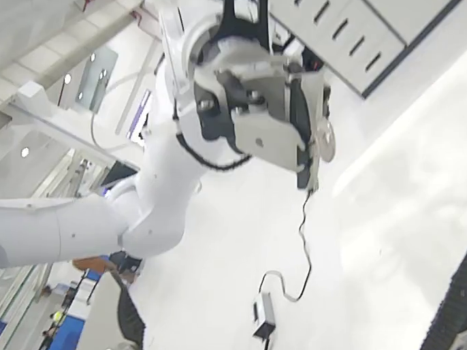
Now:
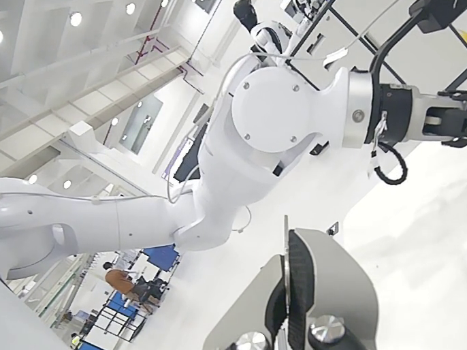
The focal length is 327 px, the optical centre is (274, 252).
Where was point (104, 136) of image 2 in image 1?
[58, 96]
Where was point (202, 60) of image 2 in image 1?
[157, 3]
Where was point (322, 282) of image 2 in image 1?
moved
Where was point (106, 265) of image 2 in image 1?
hidden
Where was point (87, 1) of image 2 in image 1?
out of view
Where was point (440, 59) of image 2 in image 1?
out of view
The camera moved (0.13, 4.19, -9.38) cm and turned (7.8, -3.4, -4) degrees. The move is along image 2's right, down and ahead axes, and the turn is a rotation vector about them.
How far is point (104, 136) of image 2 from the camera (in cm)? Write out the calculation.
Match in image 1: (58, 96)
Lens distortion: too large to triangulate
Depth by eye ≈ 555.8 cm
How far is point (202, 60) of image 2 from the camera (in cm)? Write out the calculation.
Match in image 1: (157, 3)
Lens distortion: too large to triangulate
Depth by eye ≈ 569.6 cm
